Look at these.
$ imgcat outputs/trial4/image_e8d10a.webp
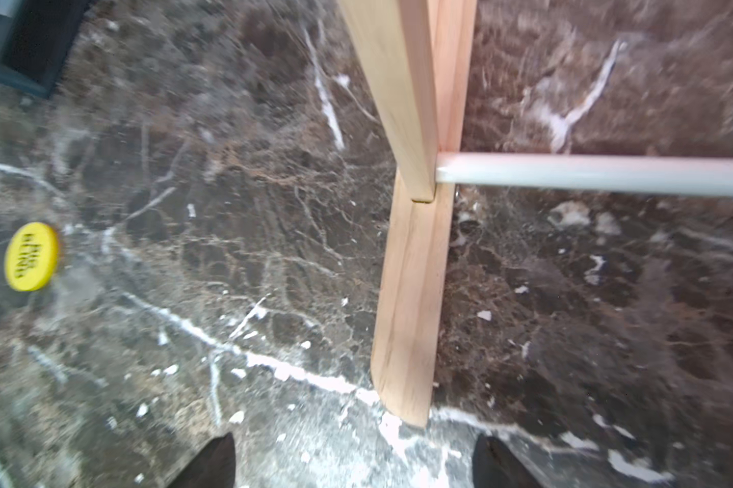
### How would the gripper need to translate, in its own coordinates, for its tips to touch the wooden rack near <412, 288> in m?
right: 0.029, up: 0.001 and forward: 0.080

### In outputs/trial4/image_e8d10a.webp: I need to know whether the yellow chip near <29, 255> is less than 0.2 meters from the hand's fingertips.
No.

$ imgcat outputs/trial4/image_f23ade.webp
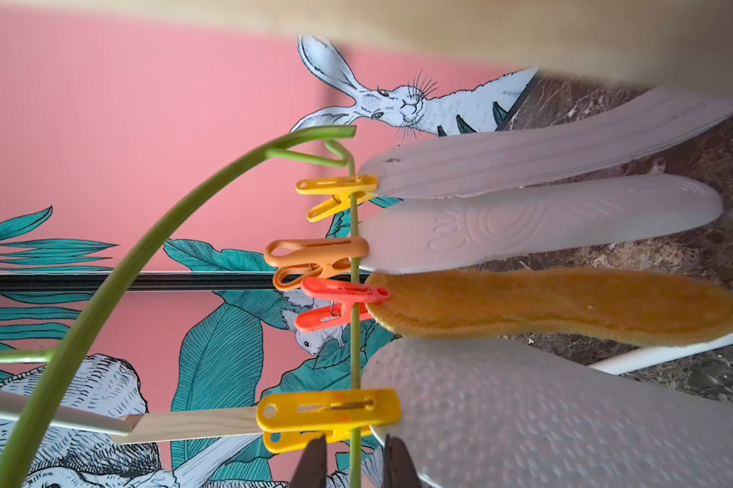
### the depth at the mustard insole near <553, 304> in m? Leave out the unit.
0.178

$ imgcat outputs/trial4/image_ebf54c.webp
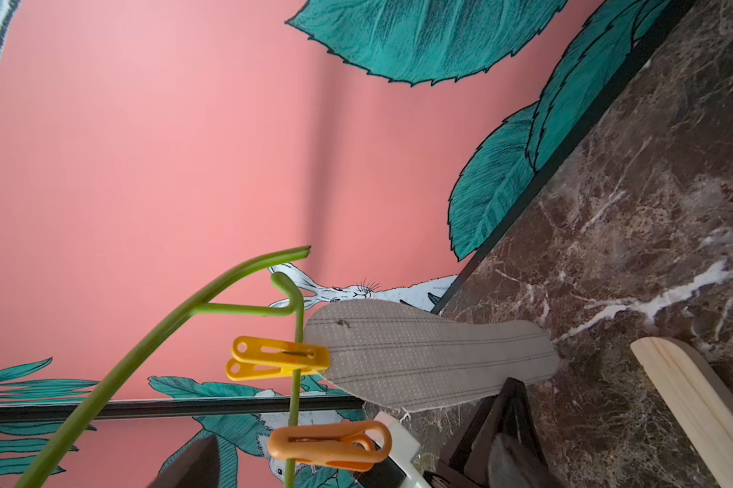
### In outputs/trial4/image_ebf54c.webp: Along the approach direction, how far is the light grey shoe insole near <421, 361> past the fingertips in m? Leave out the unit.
0.120

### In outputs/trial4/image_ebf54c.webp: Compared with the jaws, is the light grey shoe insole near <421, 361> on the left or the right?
right

